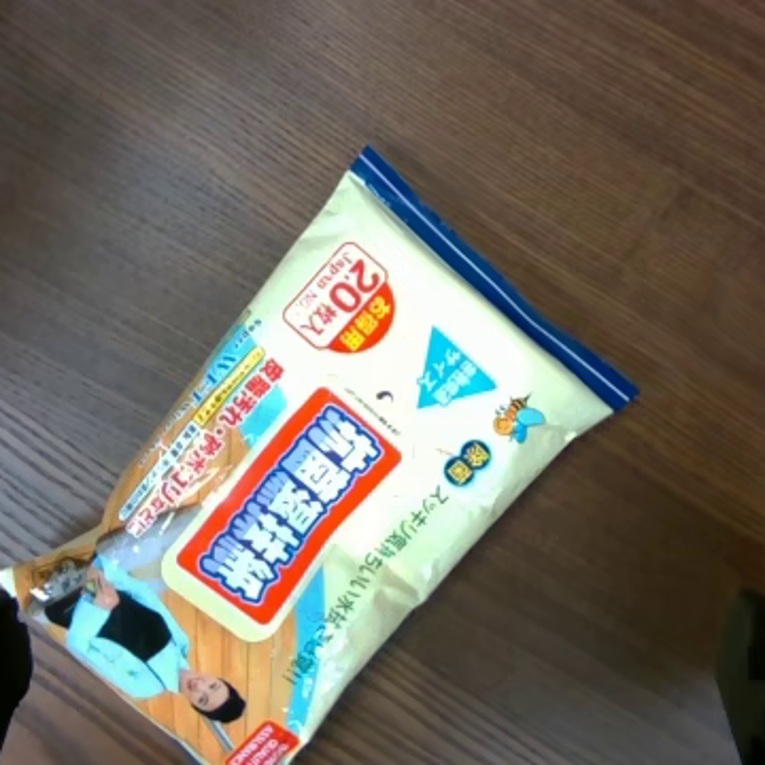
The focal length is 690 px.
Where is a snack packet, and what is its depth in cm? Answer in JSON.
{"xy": [387, 396], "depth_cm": 25.5}
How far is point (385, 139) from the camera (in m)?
0.271
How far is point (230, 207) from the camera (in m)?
0.276
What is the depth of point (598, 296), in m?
0.276
